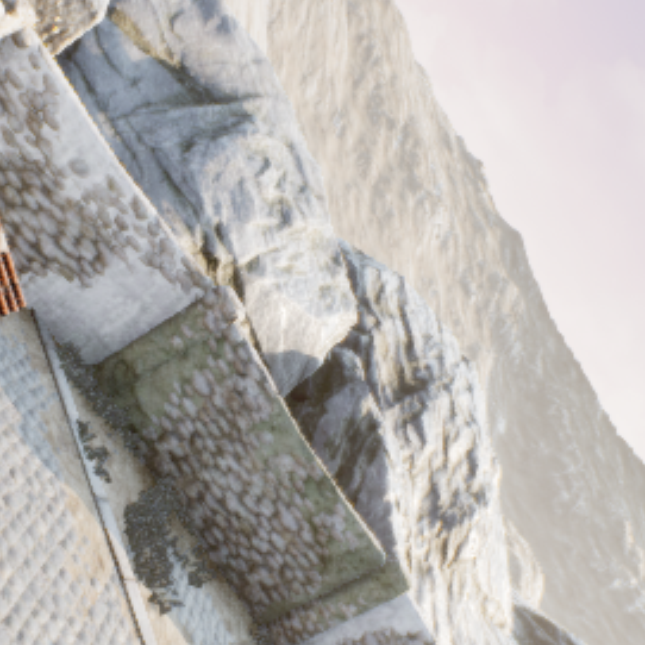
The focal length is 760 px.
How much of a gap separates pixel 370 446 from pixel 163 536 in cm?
602

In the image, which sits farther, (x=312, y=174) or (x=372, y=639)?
(x=312, y=174)

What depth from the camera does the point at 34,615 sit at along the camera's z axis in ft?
29.4

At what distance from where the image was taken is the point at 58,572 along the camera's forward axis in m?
9.93

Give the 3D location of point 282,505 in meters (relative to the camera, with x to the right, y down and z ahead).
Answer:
(-0.84, 3.65, 14.65)

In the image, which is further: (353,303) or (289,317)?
(353,303)

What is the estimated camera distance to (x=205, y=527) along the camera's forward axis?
1474 cm

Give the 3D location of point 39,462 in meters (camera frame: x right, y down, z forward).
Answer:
(-4.34, 2.16, 11.03)

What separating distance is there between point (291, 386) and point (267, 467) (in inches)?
144

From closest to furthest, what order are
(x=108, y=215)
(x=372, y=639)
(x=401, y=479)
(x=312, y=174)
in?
1. (x=108, y=215)
2. (x=372, y=639)
3. (x=401, y=479)
4. (x=312, y=174)

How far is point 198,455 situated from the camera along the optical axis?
47.4ft

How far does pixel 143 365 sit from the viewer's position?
14.1 meters

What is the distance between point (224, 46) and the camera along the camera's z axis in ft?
62.1

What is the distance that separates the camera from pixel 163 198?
47.5 ft

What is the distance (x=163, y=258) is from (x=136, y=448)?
149 inches

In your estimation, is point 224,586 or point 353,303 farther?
point 353,303

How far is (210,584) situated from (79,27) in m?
10.5

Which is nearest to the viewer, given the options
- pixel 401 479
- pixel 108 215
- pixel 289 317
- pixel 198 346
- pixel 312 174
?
pixel 108 215

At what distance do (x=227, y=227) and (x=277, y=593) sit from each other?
746 centimetres

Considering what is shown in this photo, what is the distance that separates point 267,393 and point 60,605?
19.1 feet

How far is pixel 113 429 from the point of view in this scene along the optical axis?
14.0 meters

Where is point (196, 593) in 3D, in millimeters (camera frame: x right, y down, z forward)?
(-2357, 5036, 13423)

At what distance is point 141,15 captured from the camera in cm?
1682
